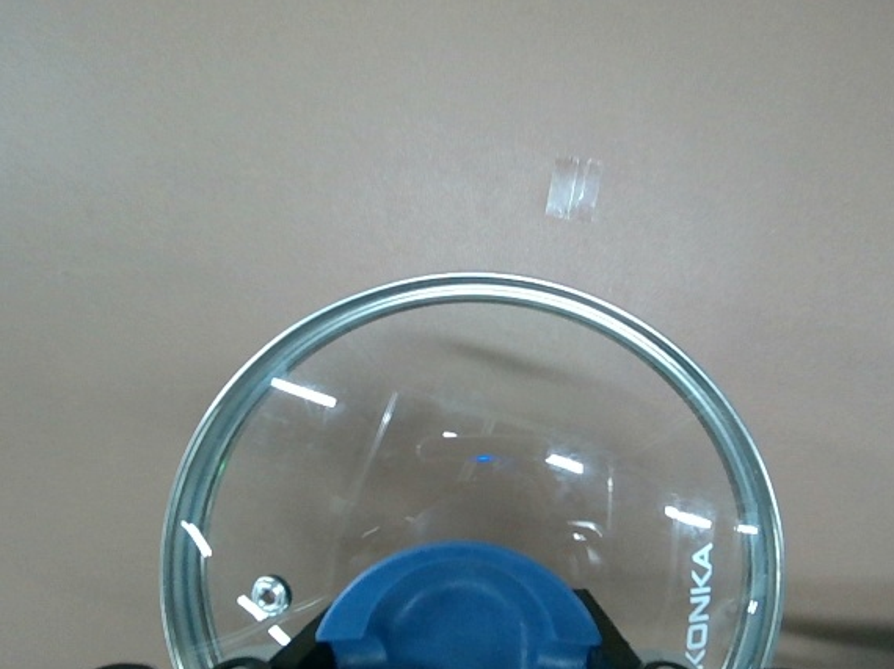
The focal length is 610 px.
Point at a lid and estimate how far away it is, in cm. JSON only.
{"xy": [499, 409], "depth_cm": 29.2}
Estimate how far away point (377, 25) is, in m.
0.29
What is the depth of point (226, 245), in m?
0.30
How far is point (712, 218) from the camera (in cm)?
30.0
